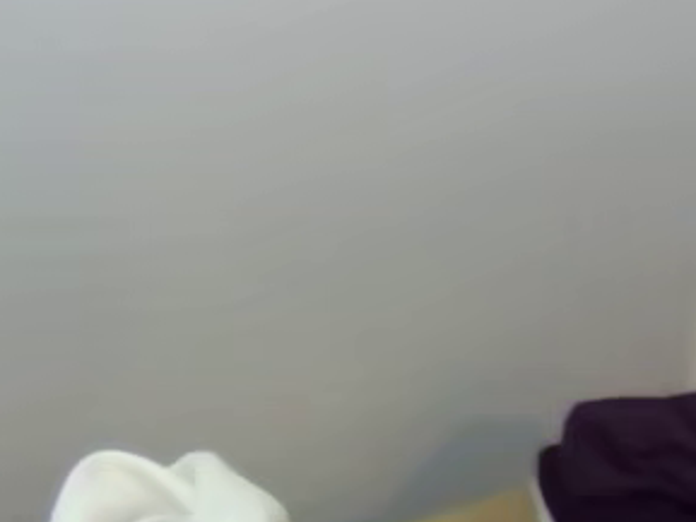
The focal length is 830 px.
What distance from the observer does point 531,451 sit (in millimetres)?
1022

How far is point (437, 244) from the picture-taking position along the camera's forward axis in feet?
2.73

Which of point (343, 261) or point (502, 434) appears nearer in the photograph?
point (343, 261)

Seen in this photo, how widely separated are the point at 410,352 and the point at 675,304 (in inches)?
19.76

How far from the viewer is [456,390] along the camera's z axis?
35.70 inches

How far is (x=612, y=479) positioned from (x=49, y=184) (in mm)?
505

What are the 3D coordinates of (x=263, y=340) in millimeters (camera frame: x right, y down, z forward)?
(-75, 71, 741)

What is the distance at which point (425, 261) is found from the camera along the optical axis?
2.724 ft

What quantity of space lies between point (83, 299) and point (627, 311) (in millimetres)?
727

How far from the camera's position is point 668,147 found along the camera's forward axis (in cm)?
103.3

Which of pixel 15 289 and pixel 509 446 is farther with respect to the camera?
pixel 509 446

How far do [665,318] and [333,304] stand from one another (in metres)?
0.59

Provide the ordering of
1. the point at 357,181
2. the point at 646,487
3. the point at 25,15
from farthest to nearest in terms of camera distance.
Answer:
the point at 357,181 > the point at 646,487 > the point at 25,15

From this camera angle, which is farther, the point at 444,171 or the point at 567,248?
the point at 567,248

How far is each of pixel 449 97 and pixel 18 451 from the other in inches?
20.02

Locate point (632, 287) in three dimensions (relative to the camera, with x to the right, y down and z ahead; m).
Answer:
(0.377, 0.025, 1.060)

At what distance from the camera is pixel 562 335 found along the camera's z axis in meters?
1.00

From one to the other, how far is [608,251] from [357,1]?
48.1cm

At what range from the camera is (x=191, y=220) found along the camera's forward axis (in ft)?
2.19

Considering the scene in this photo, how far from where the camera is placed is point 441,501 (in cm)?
94.5

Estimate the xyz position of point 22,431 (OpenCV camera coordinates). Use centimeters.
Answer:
(-26.2, 13.3, 62.3)

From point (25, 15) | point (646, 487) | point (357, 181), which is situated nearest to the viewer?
point (25, 15)

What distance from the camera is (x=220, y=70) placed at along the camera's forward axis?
64.9 cm
